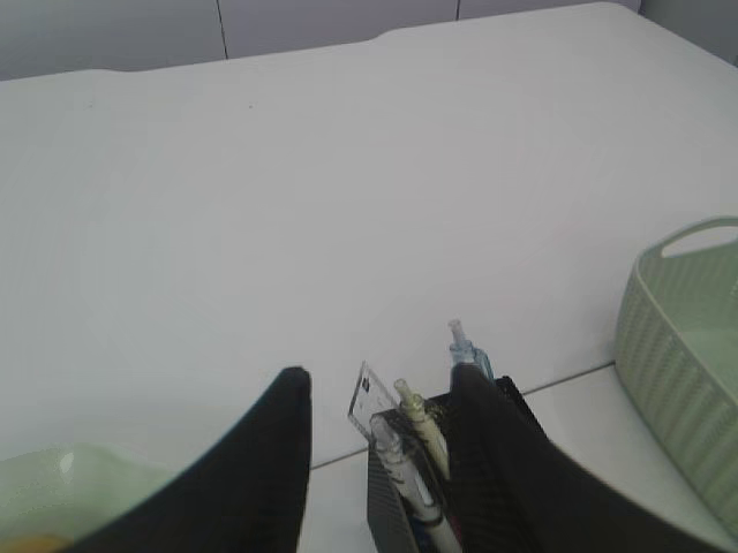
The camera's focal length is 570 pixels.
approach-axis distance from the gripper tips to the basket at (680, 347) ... 17 centimeters
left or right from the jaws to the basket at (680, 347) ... Right
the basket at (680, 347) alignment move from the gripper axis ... Right 17 centimeters; down 8 centimeters
